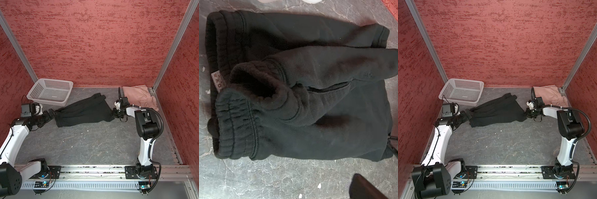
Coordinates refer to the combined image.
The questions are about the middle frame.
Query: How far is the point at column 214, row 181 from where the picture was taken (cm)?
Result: That's 21.9 centimetres.
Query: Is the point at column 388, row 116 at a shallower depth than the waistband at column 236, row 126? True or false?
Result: False
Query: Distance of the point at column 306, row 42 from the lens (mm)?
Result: Close to 299 millimetres.
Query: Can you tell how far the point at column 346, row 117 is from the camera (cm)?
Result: Roughly 35.9 centimetres.
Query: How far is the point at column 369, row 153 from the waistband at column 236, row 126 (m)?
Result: It's about 0.336 metres.
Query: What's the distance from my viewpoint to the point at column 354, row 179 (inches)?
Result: About 4.0 inches.
